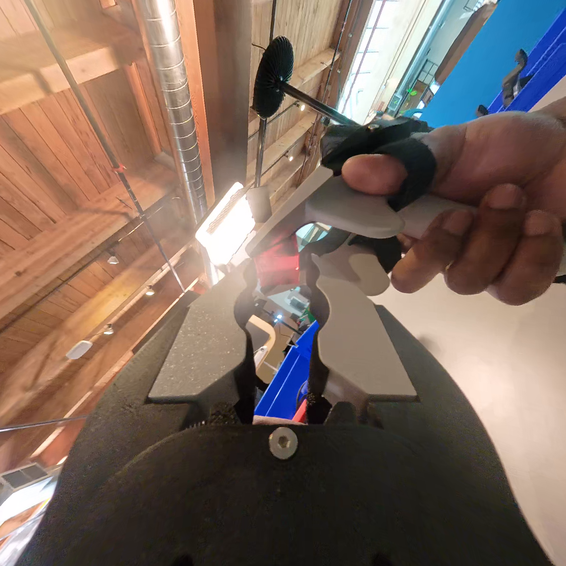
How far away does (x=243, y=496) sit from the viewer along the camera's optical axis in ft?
0.14

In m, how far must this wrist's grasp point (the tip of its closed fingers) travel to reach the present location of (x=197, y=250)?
5.00

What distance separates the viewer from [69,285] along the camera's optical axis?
288.5cm

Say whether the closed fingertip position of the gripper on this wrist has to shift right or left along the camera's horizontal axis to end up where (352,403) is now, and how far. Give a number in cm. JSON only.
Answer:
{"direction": "right", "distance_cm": 1.8}

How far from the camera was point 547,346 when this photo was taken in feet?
0.50

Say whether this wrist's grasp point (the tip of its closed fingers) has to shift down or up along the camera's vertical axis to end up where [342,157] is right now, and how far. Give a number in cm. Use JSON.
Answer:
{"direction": "up", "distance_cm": 5.4}

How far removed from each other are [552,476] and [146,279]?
4071 millimetres

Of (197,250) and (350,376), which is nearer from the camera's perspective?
(350,376)

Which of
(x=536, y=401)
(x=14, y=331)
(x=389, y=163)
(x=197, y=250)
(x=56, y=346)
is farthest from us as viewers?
(x=197, y=250)

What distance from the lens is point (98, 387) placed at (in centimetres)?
419.8

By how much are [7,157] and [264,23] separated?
317.5cm

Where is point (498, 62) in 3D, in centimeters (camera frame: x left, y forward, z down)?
(-49.1, 54.1, -50.2)

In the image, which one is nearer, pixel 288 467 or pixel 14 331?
pixel 288 467

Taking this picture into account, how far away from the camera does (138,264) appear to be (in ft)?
11.84

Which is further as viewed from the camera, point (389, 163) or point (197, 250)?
point (197, 250)

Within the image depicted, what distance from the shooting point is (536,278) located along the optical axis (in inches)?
4.50

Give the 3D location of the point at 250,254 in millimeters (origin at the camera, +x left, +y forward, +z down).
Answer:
(17, 126, -15)

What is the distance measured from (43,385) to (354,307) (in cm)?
416.6

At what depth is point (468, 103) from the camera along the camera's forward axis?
0.62m

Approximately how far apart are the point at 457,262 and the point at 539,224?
1.43 inches

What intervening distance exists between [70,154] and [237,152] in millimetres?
1522

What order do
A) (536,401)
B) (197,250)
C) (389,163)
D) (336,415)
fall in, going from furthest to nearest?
(197,250), (536,401), (389,163), (336,415)

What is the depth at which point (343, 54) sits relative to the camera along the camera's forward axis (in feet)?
15.94

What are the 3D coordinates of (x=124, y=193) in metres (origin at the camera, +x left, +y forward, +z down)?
(1.765, 2.640, -0.991)

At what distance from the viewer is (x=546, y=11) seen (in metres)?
0.46

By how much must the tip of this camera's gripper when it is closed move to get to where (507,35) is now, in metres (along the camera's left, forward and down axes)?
(-0.479, 0.355, -0.512)

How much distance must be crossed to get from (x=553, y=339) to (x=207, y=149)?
10.679 ft
